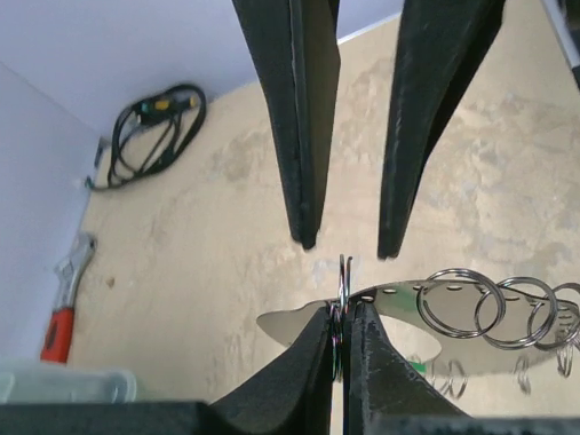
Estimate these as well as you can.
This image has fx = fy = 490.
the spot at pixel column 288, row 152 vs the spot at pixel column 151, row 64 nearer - The spot at pixel column 288, row 152.
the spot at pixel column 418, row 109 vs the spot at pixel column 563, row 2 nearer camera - The spot at pixel column 418, row 109.
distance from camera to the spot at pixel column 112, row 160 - 83.8 centimetres.
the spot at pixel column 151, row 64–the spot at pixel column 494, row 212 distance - 60.1 centimetres.
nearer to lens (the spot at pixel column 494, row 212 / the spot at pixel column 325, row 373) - The spot at pixel column 325, row 373.
